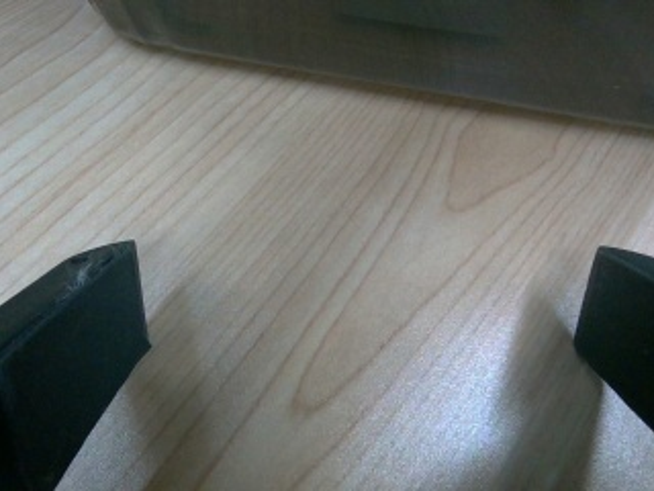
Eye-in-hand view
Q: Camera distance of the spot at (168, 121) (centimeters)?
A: Depth: 12.0 centimeters.
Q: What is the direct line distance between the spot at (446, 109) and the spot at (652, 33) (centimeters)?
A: Around 4.7 centimeters, point to point.
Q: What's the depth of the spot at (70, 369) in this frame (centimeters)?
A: 6.4 centimeters from the camera.
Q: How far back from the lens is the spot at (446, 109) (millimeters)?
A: Roughly 124 millimeters.
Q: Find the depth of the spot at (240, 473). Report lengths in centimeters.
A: Maybe 8.5 centimeters.
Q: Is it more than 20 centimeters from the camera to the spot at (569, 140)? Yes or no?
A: No.
